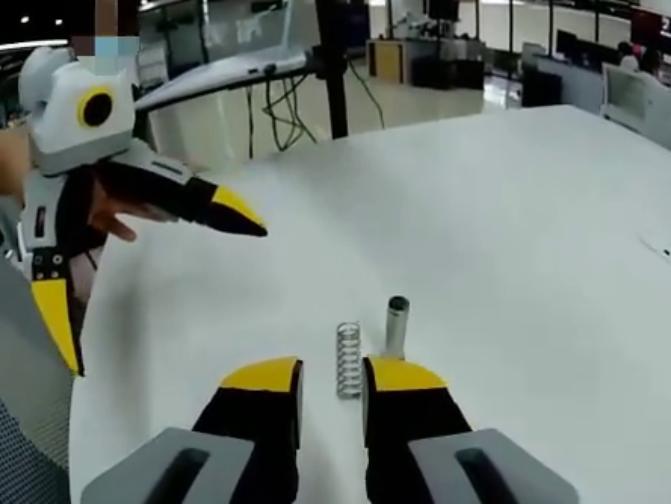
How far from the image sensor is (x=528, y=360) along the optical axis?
181mm

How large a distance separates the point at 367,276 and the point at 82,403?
0.25 m

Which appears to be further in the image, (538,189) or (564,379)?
(538,189)

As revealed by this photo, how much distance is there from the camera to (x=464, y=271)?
256mm

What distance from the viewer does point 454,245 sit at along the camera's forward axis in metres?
0.28

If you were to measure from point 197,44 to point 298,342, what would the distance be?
18.731ft

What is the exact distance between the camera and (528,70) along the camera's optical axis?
340.5cm

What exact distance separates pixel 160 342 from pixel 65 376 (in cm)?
10.3

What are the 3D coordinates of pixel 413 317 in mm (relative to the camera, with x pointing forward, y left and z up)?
(226, -56, -48)

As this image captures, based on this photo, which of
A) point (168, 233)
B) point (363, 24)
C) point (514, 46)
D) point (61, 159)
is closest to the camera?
point (61, 159)

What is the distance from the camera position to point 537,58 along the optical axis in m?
3.27

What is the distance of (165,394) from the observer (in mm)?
180

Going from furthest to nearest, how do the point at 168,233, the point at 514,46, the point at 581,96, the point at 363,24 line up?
the point at 363,24 > the point at 514,46 > the point at 581,96 > the point at 168,233

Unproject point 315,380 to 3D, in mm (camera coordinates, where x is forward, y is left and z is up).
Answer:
(190, 12, -81)

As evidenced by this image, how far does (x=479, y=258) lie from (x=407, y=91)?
4681mm

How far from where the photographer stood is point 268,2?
158.08 inches

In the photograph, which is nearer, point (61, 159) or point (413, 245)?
point (61, 159)

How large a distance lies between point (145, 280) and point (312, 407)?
0.20 m

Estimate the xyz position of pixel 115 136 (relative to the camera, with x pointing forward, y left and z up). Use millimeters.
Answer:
(168, 147, 74)

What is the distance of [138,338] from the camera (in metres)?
0.22

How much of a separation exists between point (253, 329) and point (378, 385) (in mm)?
155

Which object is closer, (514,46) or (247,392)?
(247,392)

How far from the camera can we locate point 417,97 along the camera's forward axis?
3873 millimetres
